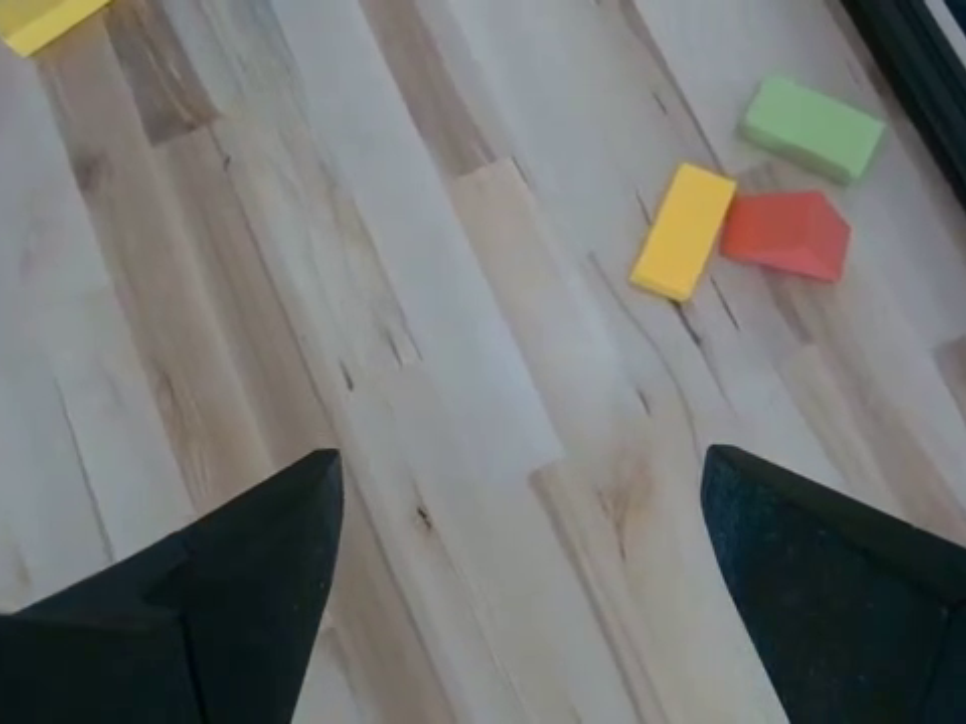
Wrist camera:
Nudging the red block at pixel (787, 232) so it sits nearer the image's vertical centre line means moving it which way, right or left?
left
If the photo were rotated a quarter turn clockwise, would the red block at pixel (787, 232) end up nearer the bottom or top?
bottom
